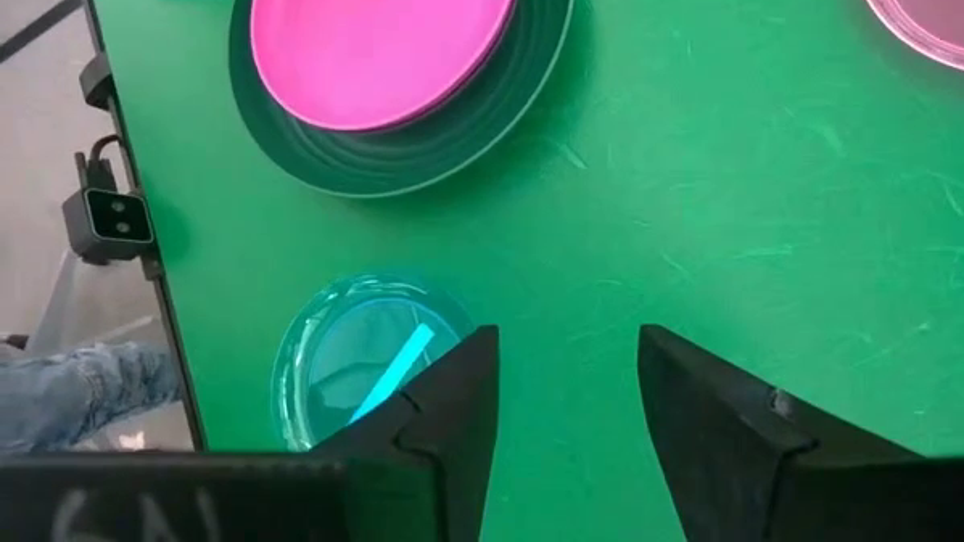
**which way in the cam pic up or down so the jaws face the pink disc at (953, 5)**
Up.

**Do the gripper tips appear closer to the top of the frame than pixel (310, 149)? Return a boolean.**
False.

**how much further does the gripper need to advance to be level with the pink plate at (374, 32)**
10.6 inches.

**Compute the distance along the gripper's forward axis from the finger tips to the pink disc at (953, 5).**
8.0 inches.

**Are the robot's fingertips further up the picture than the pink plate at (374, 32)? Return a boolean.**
False.

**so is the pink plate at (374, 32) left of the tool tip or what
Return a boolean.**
True

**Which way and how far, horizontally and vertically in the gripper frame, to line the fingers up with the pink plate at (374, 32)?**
Left by 4.0 inches, then up by 2.8 inches.

